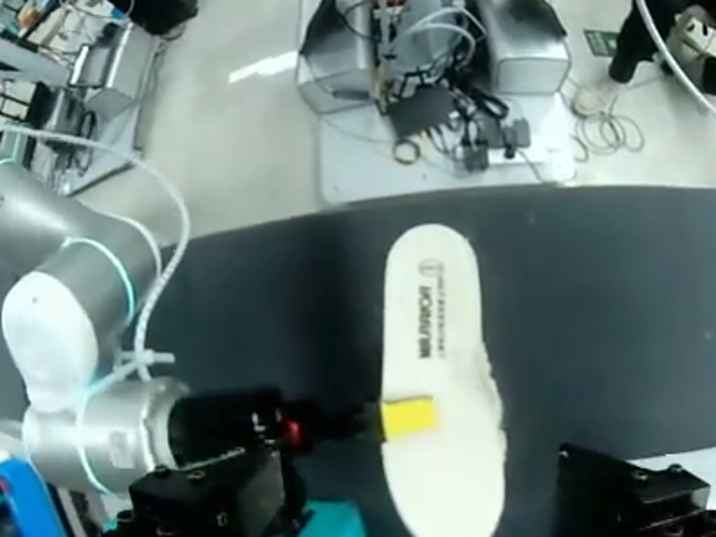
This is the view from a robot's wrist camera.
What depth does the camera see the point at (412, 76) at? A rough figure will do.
108 centimetres

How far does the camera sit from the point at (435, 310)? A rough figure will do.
26 centimetres

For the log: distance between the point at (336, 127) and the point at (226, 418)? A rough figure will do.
114 centimetres

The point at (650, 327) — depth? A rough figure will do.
37 centimetres

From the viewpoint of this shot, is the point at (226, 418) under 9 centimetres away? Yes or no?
no

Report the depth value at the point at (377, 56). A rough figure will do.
103 centimetres

